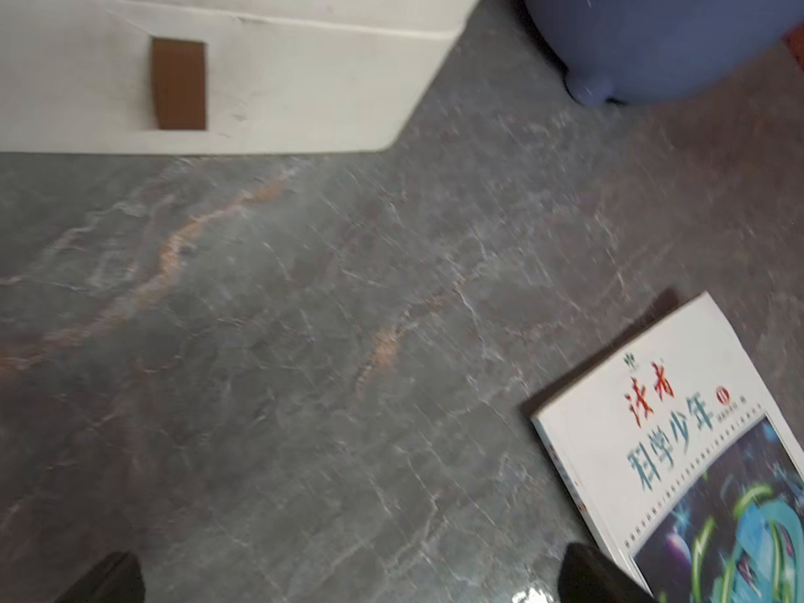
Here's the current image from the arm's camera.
If you want to line up with the book, is it a left or a right move? Answer: Right.
How far ahead of your fingertips is the book, counting only the way the gripper faces? Use inches. Answer: 5.1 in.
